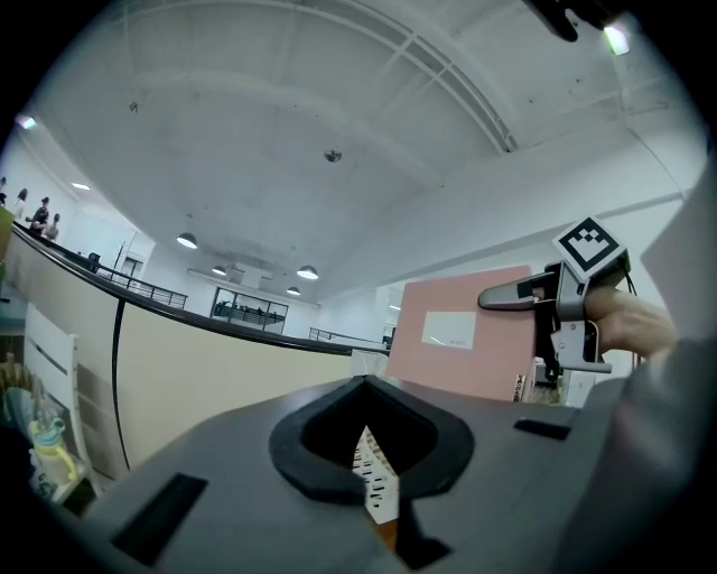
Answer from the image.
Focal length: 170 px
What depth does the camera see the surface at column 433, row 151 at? 1.91 metres
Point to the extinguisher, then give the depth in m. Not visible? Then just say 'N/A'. N/A
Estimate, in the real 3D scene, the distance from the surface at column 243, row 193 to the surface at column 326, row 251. 2.81 metres
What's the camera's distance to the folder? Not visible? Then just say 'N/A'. 0.22 metres
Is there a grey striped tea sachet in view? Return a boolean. False
